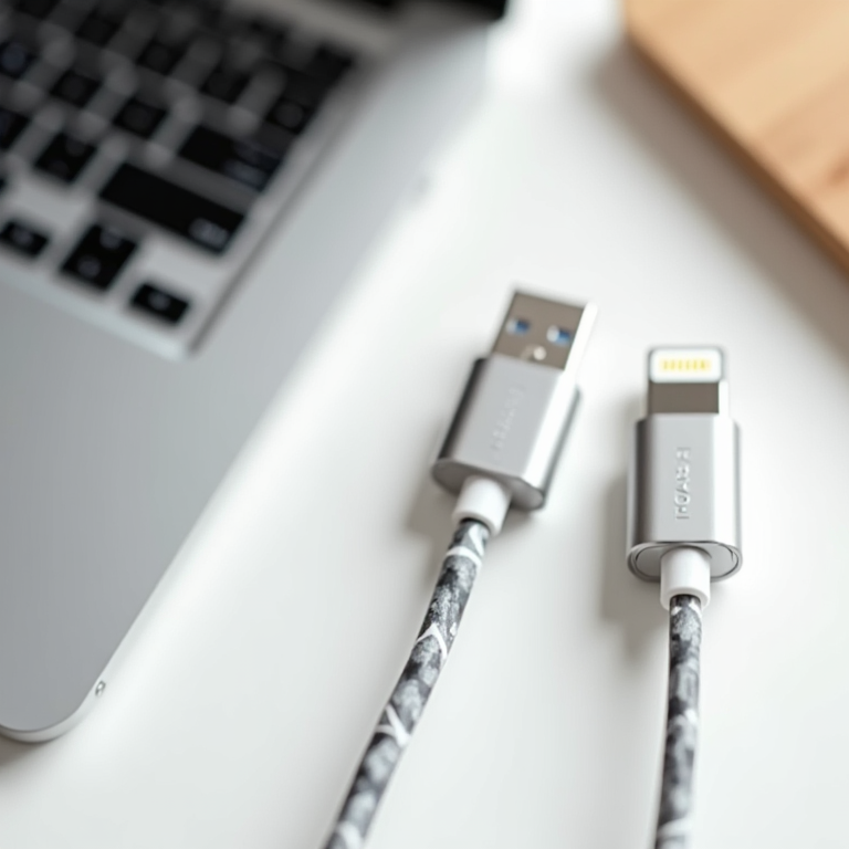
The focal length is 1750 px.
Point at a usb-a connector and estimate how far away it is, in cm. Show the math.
Position in the image: (519, 404)
Opposite edges: (471, 514), (559, 301)
Size in pixels = √((559 - 471)² + (514 - 301)²) = 230 px
Real size ≈ 3.0 cm
Depth = focal length × real size / size in pixels = 1750 × 3.0 / 230 = 22.8 cm
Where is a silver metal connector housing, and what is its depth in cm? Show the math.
Position in the image: (685, 465)
Opposite edges: (658, 578), (688, 349)
Size in pixels = √((688 - 658)² + (578 - 349)²) = 231 px
Real size ≈ 2.9 cm
Depth = focal length × real size / size in pixels = 1750 × 2.9 / 231 = 22.0 cm
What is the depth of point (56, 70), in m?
0.26
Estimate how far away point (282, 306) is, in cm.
24.0
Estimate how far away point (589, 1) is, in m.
0.29
